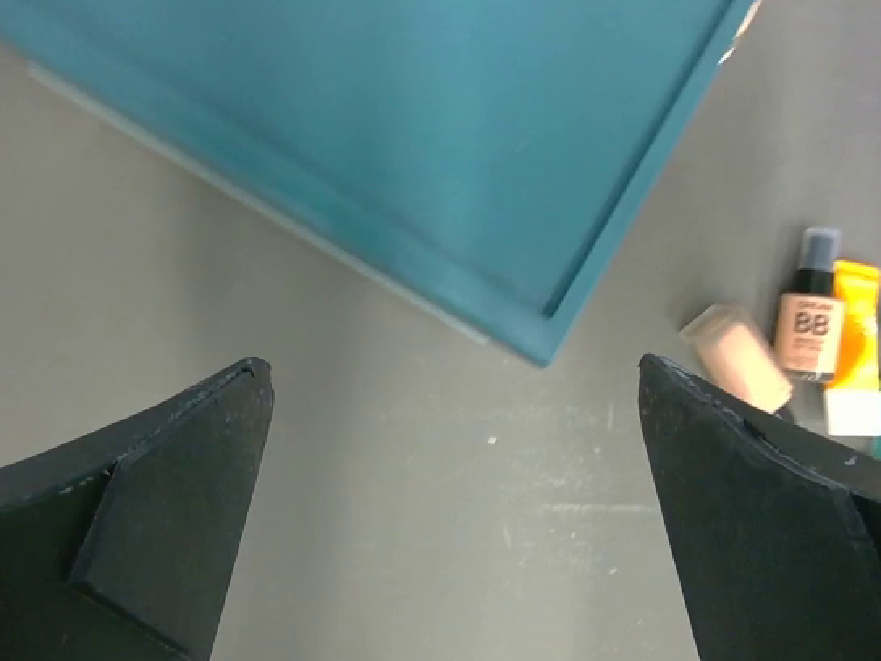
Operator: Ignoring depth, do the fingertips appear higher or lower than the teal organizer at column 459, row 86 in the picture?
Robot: Lower.
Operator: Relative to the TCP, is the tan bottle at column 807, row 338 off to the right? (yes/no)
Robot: Yes.
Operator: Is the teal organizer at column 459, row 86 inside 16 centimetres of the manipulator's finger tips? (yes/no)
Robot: Yes.
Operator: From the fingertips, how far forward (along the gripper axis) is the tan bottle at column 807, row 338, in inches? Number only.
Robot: 5.9
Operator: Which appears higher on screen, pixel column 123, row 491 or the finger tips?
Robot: The finger tips.
